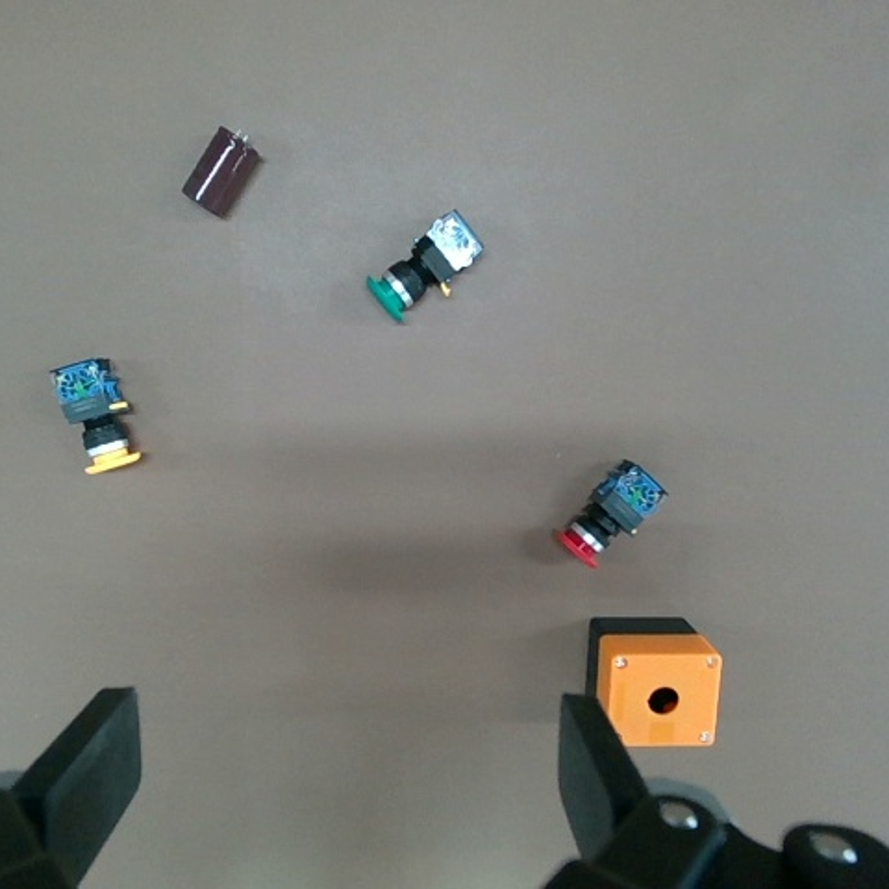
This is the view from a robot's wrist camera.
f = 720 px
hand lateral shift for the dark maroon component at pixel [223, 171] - 10.5 centimetres to the left
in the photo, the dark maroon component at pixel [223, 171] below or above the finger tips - Above
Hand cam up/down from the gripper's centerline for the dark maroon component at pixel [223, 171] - Up
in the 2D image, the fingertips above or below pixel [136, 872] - Above
